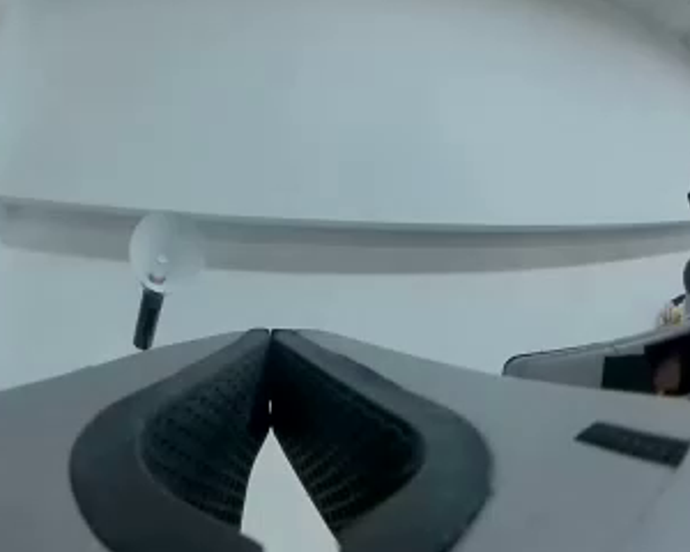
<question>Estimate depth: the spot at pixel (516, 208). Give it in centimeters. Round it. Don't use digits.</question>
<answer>One hundred twenty-five centimetres.</answer>
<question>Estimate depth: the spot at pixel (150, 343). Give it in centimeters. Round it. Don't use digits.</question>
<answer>Seventy centimetres.</answer>
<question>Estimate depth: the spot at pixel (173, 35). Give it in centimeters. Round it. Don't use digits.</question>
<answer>Ninety-one centimetres.</answer>
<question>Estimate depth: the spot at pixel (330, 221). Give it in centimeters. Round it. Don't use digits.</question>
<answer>One hundred six centimetres.</answer>
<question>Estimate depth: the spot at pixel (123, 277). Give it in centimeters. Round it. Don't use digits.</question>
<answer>Ninety-nine centimetres.</answer>
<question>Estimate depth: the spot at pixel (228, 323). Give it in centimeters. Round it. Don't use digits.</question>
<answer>One hundred nine centimetres.</answer>
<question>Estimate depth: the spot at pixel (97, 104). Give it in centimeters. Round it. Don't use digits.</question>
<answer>Eighty-three centimetres.</answer>
